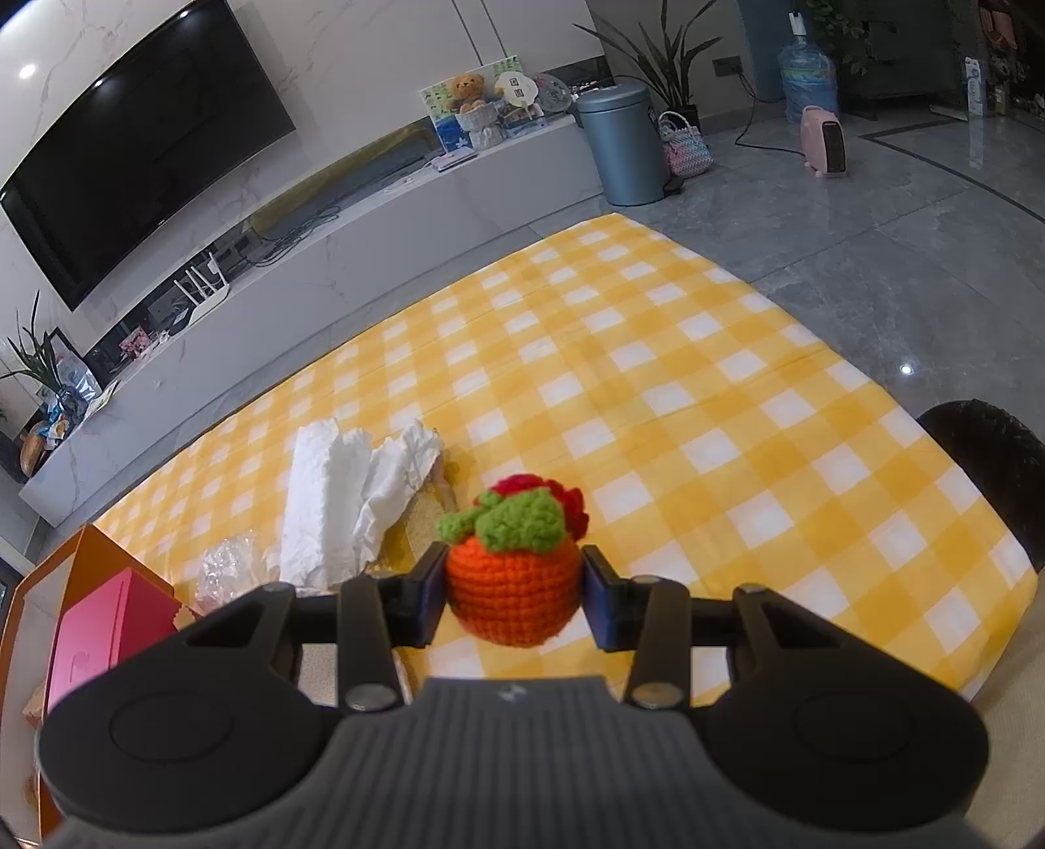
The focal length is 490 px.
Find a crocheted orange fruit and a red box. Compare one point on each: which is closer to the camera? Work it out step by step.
Crocheted orange fruit: at (513, 561), depth: about 11.2 cm
Red box: at (128, 614), depth: about 19.3 cm
Comparison: 11.2 < 19.3
Answer: crocheted orange fruit
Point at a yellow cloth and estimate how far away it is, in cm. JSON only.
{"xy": [604, 360], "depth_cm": 35.2}
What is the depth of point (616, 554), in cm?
25.1
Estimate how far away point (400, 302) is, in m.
1.455
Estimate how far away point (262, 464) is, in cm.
42.6
